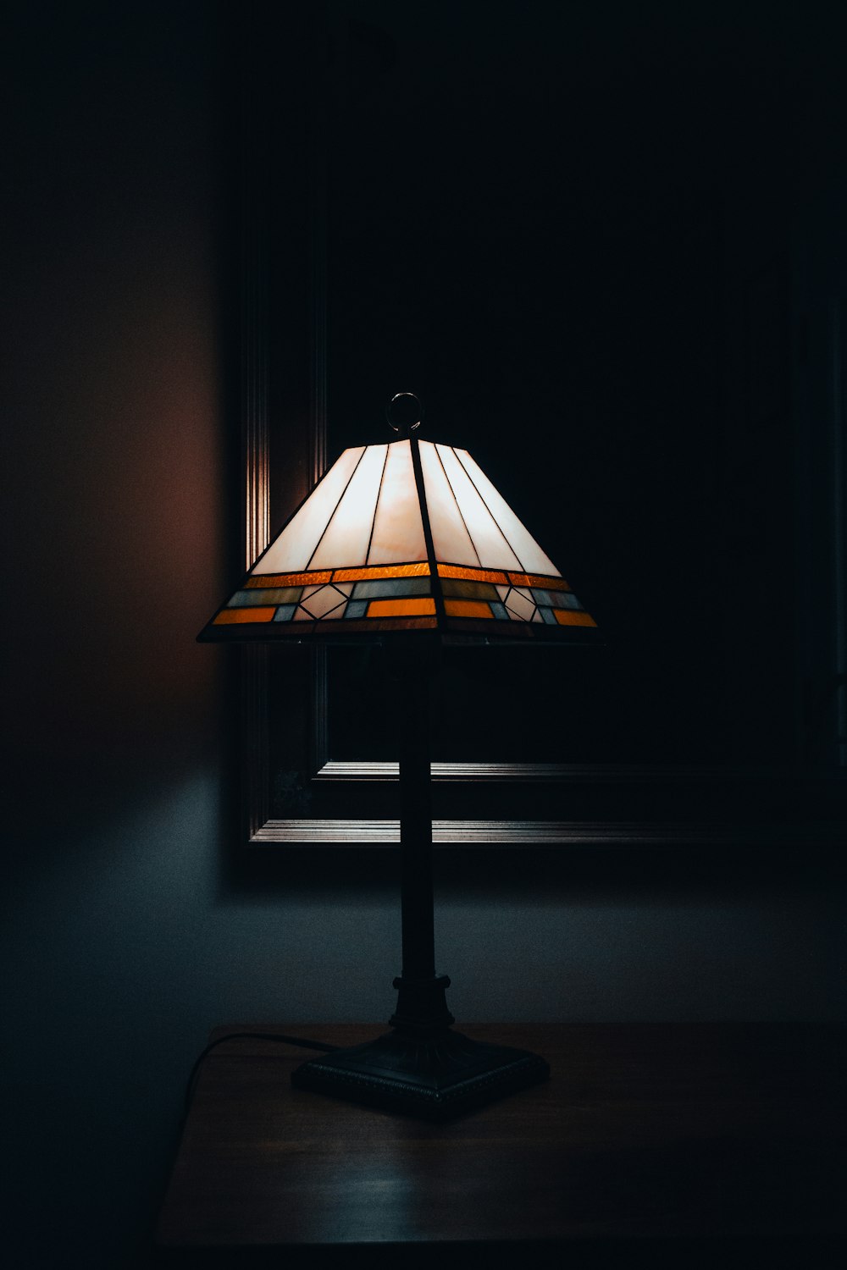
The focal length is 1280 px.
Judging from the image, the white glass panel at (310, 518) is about 5 in long.
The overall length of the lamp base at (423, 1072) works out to 8 in.
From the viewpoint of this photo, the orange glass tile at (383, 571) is 36 in away.
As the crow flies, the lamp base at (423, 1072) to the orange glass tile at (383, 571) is 15 in.
